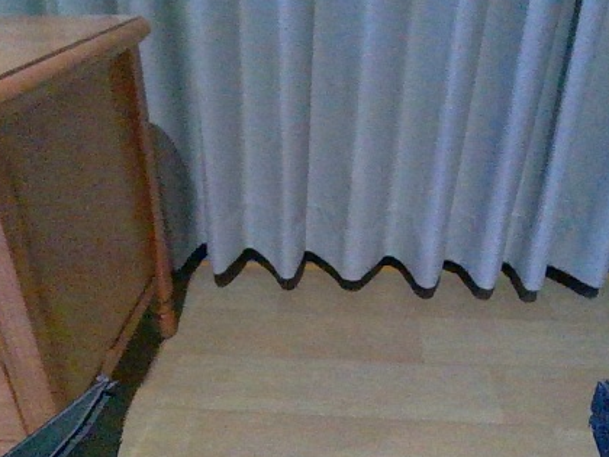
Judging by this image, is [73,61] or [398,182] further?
[398,182]

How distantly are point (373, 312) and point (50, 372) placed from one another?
0.62 metres

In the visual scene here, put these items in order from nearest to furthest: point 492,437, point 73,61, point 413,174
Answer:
point 73,61 < point 492,437 < point 413,174

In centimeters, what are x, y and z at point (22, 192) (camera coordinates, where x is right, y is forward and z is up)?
(-25.2, 51.7, 3.2)

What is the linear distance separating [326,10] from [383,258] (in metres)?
0.50

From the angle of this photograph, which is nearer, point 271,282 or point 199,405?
point 199,405

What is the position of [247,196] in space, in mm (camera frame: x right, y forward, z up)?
(-104, 1060, 57)

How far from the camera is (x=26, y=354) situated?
1.773 feet

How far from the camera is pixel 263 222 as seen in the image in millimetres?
1084

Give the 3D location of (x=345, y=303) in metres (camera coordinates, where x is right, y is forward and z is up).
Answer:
(0.077, 1.077, -0.142)

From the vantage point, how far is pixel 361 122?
3.120 feet

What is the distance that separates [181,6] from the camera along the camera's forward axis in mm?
901

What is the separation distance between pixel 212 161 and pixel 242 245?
0.20 metres

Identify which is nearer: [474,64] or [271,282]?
[474,64]

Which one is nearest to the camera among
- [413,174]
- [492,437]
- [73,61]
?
[73,61]

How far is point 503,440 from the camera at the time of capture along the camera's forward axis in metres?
0.78

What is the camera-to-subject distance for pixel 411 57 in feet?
3.07

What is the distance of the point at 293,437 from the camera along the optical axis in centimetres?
78.2

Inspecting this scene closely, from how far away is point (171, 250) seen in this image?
1.06 m

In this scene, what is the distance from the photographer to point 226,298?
1.09 metres

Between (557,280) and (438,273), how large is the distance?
0.27 meters

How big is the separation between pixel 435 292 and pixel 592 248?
0.975 feet

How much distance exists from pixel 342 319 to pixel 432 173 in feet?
0.98
